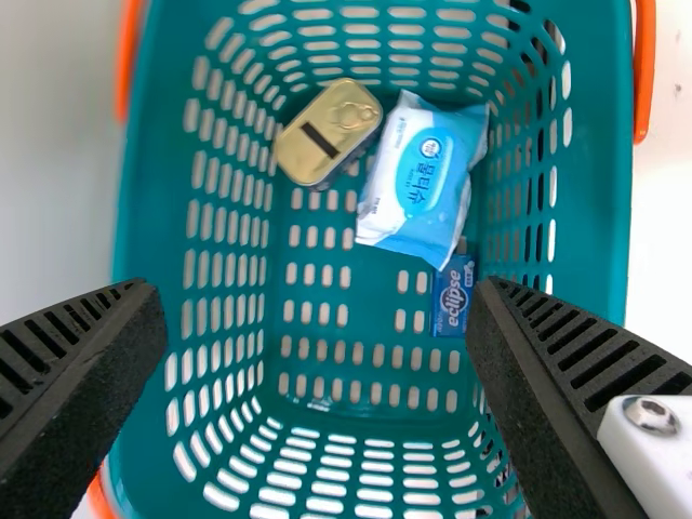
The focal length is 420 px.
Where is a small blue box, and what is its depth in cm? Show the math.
Position in the image: (453, 302)
Endpoints: (451, 336), (454, 254)
Size in pixels = sqrt((454 - 451)^2 + (336 - 254)^2) = 82 px
Actual size: about 7.3 cm
Depth = focal length * actual size / size in pixels = 420 * 7.3 / 82 = 37.4 cm
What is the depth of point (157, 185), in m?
0.248
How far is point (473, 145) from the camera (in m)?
0.357
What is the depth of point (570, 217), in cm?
23.3
